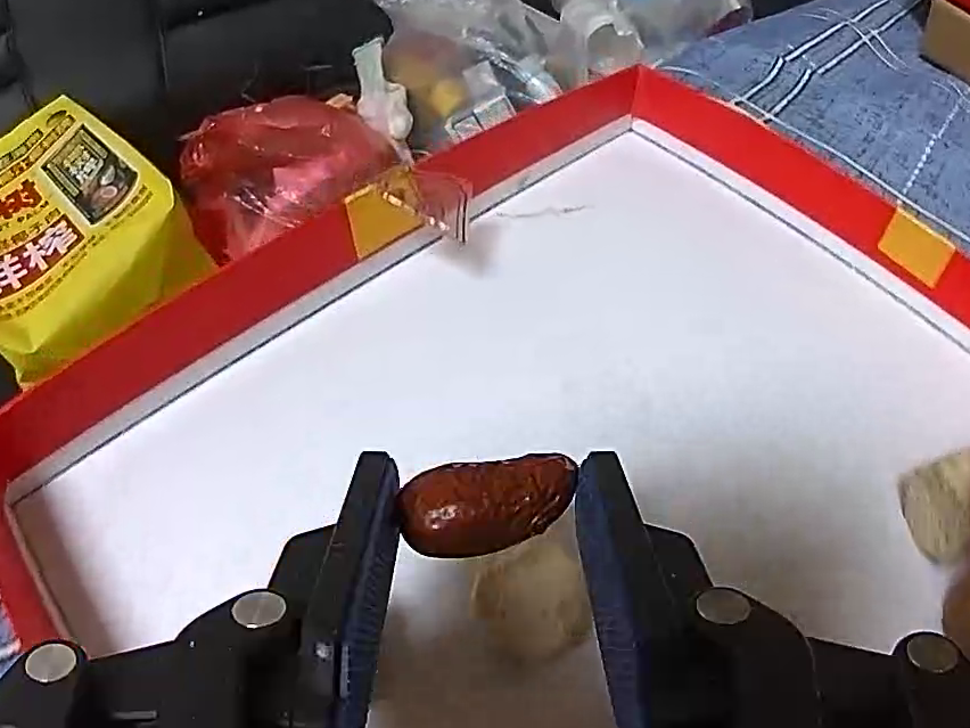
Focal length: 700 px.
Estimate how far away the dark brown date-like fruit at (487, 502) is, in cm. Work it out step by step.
Real size ≈ 1.6 cm
Endpoints: (483, 461), (494, 552)
Size in the image = √((494 − 483)² + (552 − 461)²) = 92 px
Distance = focal length × real size / size in the image = 700 × 1.6 / 92 = 12.2 cm
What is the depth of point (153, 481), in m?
0.159
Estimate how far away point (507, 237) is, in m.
0.223
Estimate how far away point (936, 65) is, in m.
0.351
